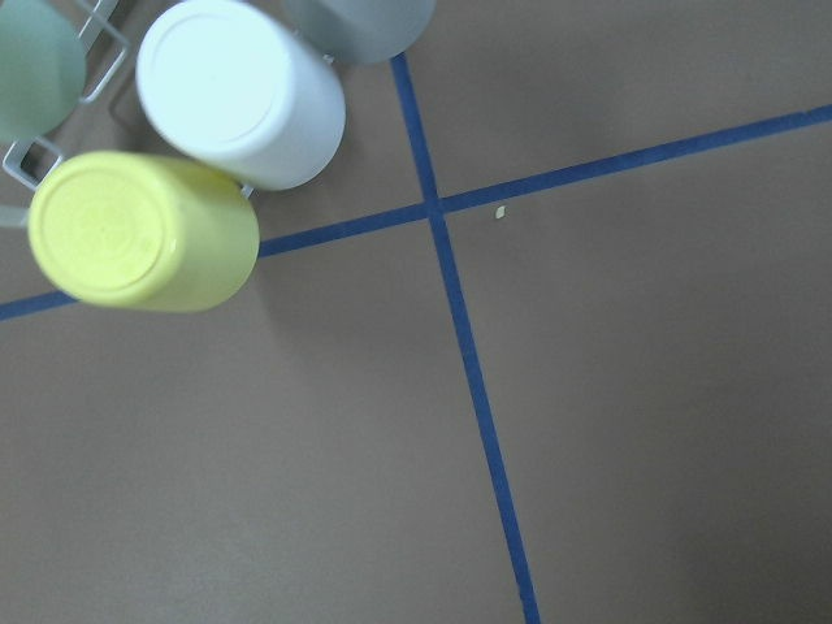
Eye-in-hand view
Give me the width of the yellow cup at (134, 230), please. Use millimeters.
57 millimeters
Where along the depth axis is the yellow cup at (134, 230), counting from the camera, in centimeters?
21.7 centimeters
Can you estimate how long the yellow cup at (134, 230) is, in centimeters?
9.7 centimeters
